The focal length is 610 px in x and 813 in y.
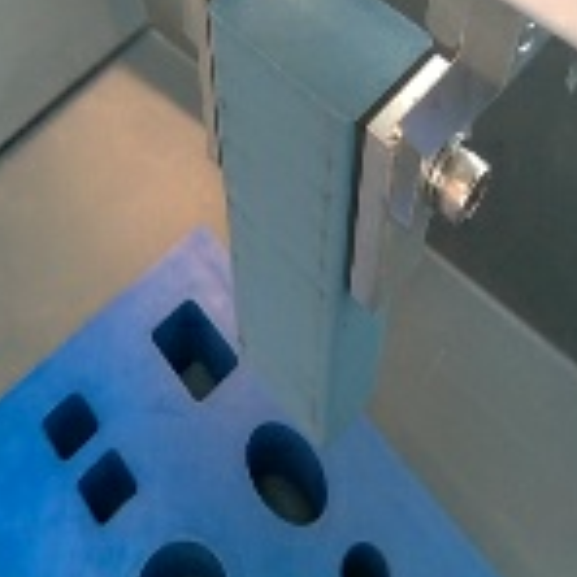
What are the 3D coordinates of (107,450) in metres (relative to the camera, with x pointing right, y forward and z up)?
(-0.088, 0.291, -0.059)

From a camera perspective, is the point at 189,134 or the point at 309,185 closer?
the point at 309,185

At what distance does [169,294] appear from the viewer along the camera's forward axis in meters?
0.334

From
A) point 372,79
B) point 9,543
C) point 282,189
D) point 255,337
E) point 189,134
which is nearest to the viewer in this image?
point 372,79

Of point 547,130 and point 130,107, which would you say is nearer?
point 547,130

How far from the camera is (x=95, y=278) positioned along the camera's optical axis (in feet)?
1.298

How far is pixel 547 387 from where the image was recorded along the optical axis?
37.3 centimetres

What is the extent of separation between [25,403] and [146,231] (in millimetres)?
139

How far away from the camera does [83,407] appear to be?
30.9cm

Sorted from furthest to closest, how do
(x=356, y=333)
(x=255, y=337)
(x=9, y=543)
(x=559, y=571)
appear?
(x=559, y=571) → (x=9, y=543) → (x=255, y=337) → (x=356, y=333)

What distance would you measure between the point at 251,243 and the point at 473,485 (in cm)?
24.1

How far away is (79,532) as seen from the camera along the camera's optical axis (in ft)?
0.894

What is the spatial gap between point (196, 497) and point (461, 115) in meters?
0.213

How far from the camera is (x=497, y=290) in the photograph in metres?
0.397

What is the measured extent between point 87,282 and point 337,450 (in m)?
0.194

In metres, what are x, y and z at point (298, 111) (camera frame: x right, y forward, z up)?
(0.002, 0.114, 0.025)

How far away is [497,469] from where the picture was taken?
348mm

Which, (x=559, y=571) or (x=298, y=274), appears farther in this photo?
(x=559, y=571)

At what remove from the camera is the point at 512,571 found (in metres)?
0.322

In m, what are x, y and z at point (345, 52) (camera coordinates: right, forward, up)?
(0.010, 0.112, 0.032)

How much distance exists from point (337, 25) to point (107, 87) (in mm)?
400

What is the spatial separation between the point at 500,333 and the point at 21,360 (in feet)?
0.985

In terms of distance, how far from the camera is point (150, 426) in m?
0.298
